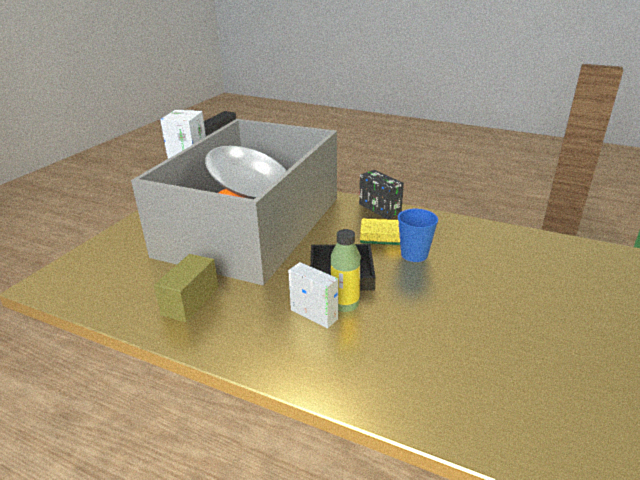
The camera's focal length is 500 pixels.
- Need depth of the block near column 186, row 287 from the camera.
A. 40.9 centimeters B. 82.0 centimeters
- B
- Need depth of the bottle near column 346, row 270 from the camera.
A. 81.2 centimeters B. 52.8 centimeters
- A
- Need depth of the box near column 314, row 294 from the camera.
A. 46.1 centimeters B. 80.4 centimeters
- B
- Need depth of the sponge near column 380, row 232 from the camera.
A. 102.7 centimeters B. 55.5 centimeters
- A
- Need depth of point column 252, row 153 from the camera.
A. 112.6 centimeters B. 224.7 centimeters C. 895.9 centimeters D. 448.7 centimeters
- A
